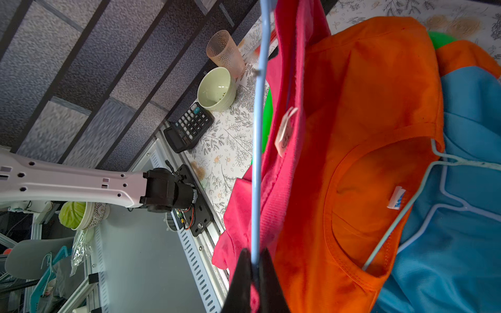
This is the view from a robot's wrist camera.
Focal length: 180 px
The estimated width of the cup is 0.074 m.
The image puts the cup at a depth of 0.441 m.
